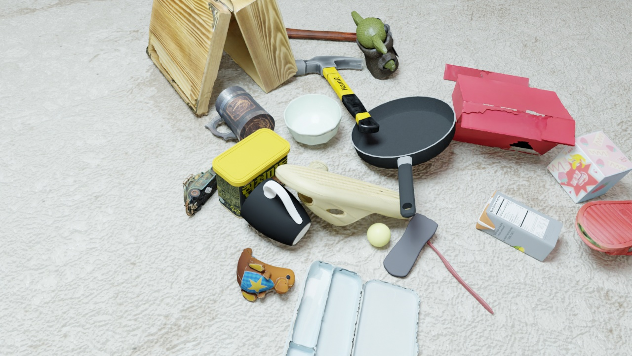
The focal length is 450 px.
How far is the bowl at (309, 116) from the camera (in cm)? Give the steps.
Opposite edges: (283, 117), (341, 117)
True size: about 11.7 cm
Apparent size = 341 - 283 = 58 px
Depth = focal length * true size / apparent size = 450 * 11.7 / 58 = 90.8 cm
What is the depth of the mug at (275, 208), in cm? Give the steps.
Opposite edges: (251, 192), (304, 235)
True size: about 11.1 cm
Apparent size = sqrt((304 - 251)^2 + (235 - 192)^2) = 68 px
Depth = focal length * true size / apparent size = 450 * 11.1 / 68 = 73.5 cm
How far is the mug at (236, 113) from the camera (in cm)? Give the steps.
Opposite edges: (227, 87), (273, 130)
True size: about 12.5 cm
Apparent size = sqrt((273 - 227)^2 + (130 - 87)^2) = 63 px
Depth = focal length * true size / apparent size = 450 * 12.5 / 63 = 89.3 cm
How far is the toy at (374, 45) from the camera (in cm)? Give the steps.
Opposite edges: (356, 11), (376, 78)
True size: about 16.5 cm
Apparent size = sqrt((376 - 356)^2 + (78 - 11)^2) = 70 px
Depth = focal length * true size / apparent size = 450 * 16.5 / 70 = 106.1 cm
